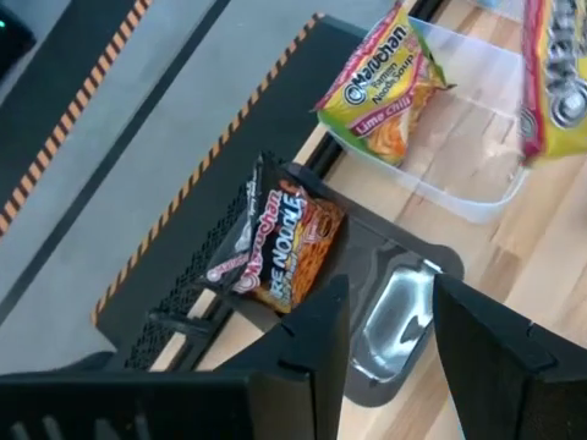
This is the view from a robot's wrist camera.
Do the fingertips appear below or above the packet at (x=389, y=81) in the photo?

In the photo, the fingertips are below the packet at (x=389, y=81).

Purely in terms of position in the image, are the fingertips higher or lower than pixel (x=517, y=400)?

In the image, the fingertips appear higher than pixel (x=517, y=400).

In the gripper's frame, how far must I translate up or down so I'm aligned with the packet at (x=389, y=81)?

The gripper should go 5 centimeters up.

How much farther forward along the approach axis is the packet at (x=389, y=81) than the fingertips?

Around 29 centimeters to go.

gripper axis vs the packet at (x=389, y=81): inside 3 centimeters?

nope

